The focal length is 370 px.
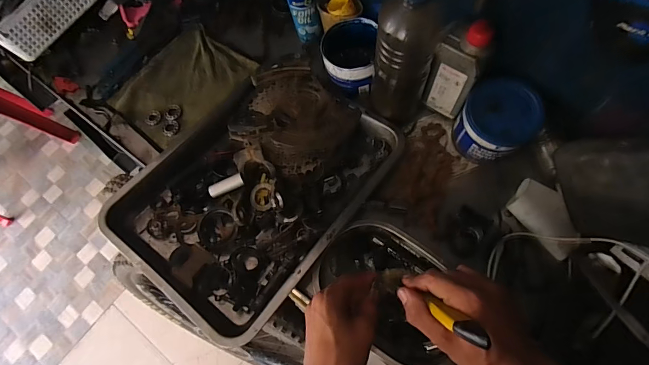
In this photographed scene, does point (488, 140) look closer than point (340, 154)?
Yes

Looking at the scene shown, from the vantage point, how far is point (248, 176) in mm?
577

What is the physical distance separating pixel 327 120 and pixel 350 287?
0.257m

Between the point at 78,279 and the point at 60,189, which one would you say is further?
the point at 60,189

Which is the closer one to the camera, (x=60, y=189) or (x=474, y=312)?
(x=474, y=312)

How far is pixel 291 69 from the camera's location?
0.603 metres

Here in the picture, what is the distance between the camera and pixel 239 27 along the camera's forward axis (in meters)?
0.718

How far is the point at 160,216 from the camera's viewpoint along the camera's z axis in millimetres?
562

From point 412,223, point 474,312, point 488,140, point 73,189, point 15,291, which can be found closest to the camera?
point 474,312

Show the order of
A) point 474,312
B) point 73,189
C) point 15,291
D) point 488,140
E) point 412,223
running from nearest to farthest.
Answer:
point 474,312 < point 488,140 < point 412,223 < point 15,291 < point 73,189

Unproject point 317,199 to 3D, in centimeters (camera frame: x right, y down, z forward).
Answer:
(-1.0, 2.5, 57.2)

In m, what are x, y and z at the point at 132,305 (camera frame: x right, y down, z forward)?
(-0.710, 0.455, 1.381)

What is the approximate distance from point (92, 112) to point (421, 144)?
59.2cm

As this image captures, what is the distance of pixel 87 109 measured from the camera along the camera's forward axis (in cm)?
68.6

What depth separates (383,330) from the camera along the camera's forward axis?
49.1 cm

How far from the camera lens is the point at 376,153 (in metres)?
0.593

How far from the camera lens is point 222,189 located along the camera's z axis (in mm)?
556

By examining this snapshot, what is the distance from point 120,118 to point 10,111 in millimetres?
1094

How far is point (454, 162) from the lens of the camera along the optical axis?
0.601 m

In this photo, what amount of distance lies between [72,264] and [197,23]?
122.3cm

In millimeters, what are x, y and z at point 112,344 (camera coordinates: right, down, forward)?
(-772, 588, 1354)

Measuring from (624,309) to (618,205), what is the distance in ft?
0.418

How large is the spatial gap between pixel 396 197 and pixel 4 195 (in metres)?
1.810
